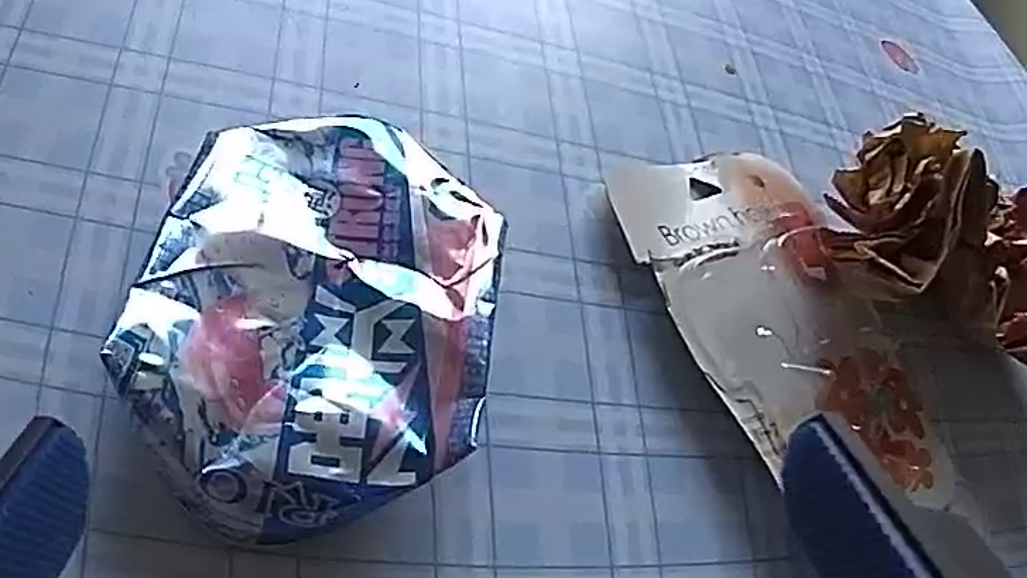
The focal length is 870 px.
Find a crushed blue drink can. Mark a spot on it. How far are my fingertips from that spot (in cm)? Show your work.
Where the fingertips would meet: pixel (438, 412), depth ≈ 13.1 cm
Crushed blue drink can: pixel (300, 348), depth ≈ 20.7 cm
Forward = object depth - fingertip depth = 20.7 - 13.1 = 7.6 cm
Right of the fingertips ≈ -3.4 cm
Down from the fingertips ≈ 0.5 cm
Straight-line distance = √(forward² + right² + down²) = √(7.6² + (-3.4)² + 0.5²) = 8.3 cm
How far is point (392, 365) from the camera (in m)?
0.207
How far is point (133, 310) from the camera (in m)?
0.189
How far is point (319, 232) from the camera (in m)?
0.229
